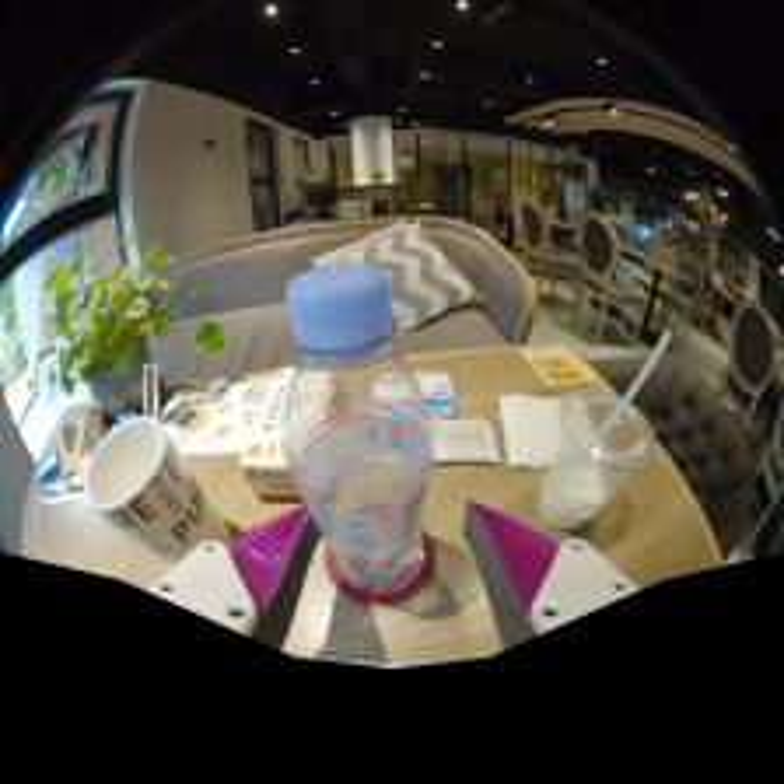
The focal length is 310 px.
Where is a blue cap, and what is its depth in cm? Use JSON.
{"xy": [341, 309], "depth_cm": 8.0}
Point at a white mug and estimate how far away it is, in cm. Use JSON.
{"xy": [148, 484], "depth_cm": 13.0}
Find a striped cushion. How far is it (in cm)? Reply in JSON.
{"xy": [421, 267], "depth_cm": 102.9}
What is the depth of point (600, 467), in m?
0.169
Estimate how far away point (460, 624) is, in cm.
17.2
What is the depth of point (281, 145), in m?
3.167
